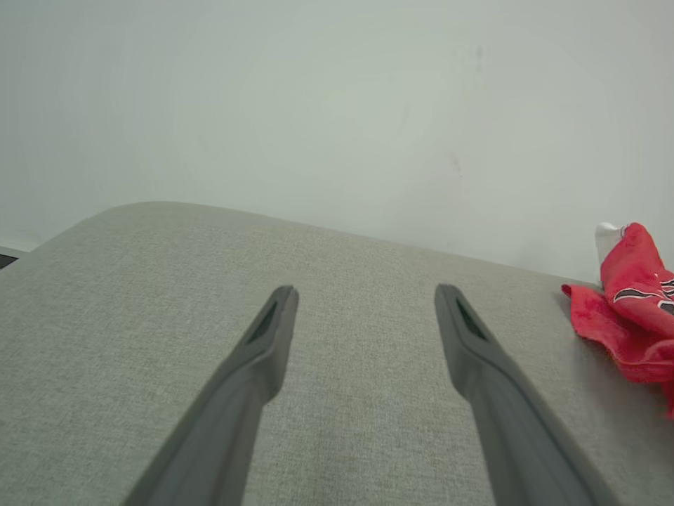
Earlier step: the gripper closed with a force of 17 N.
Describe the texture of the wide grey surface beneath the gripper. It has a fine, speckled, fabric-like texture.
How far is the garment at (x=667, y=330) from where the picture was taken in inches? 9.9
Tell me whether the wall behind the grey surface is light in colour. Yes, the wall is a pale, light colour.
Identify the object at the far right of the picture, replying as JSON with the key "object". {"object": "crumpled red cloth"}
What's the as-the-crow-flies distance from point (x=262, y=250) to the garment at (x=667, y=330) in inches? 14.2
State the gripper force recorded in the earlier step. 17 N
